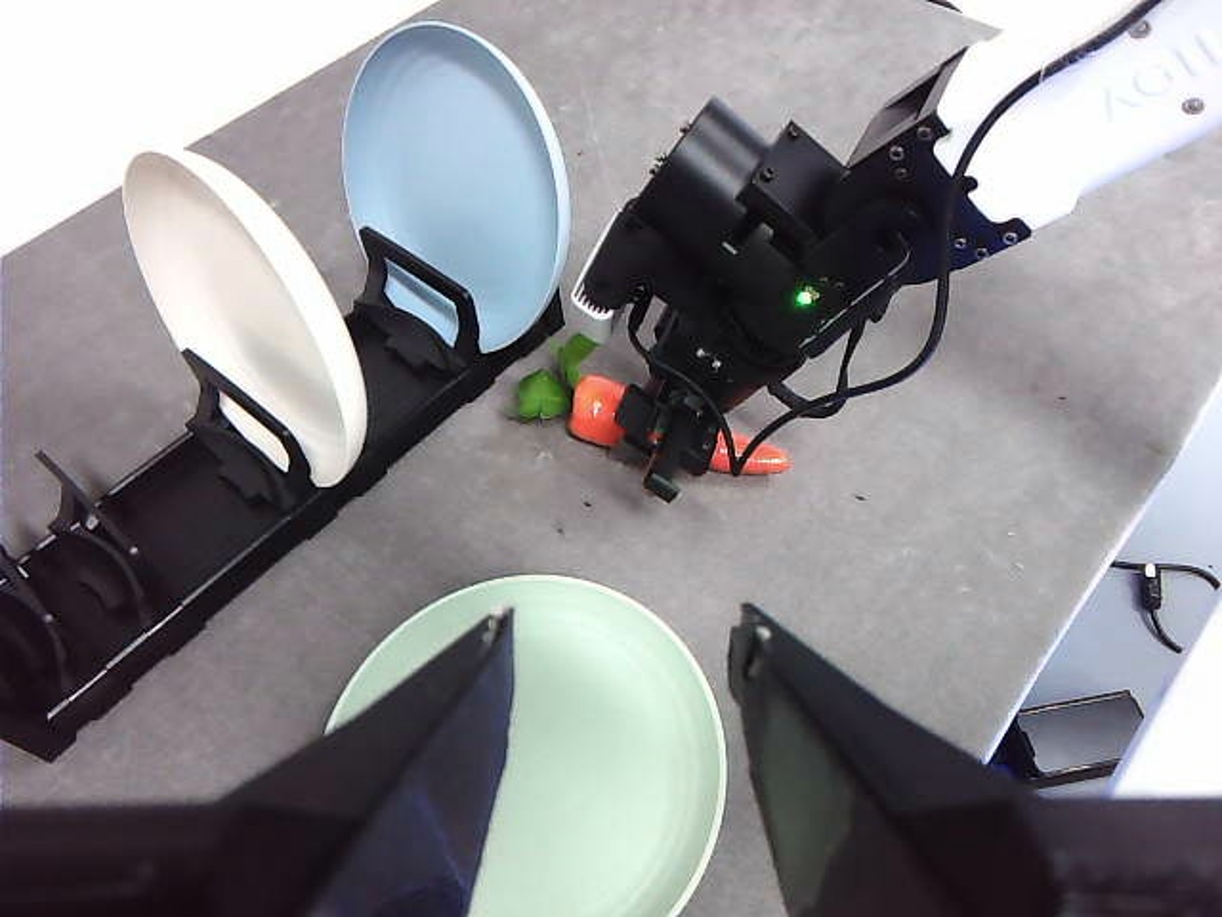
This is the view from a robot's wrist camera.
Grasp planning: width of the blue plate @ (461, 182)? 0.182 m
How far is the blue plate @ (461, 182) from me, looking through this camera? 0.558 m
